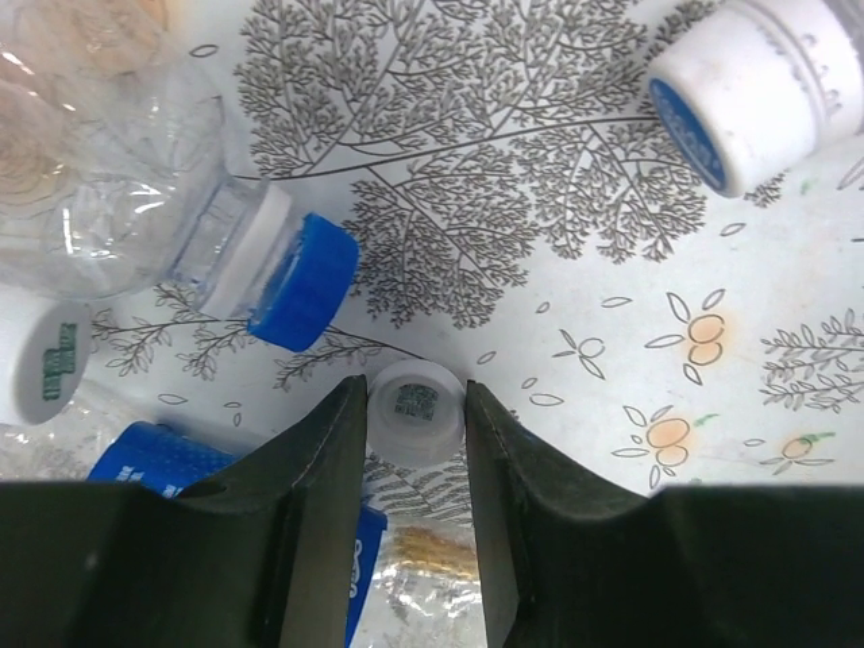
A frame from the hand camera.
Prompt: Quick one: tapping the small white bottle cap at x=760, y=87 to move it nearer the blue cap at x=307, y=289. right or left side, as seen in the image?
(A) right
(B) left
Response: A

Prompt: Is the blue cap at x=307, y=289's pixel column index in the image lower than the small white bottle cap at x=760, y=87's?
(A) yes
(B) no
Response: A

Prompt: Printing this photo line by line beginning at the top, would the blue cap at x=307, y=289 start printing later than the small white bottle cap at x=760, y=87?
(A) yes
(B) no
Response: A

